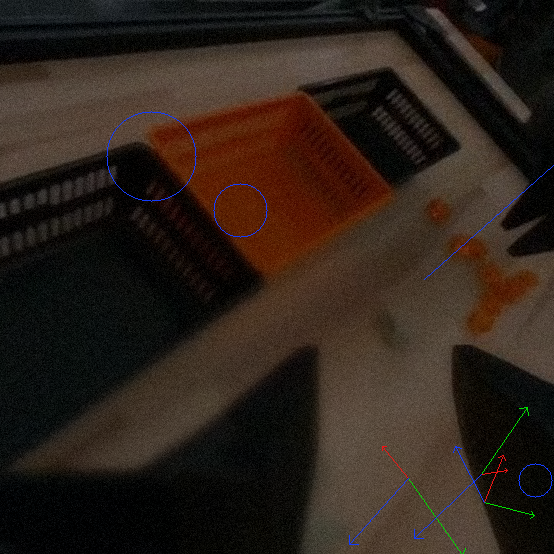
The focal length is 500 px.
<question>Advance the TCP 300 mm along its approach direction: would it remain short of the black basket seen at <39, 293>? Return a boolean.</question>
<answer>False</answer>
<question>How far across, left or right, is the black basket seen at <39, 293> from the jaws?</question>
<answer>179 mm to the left</answer>
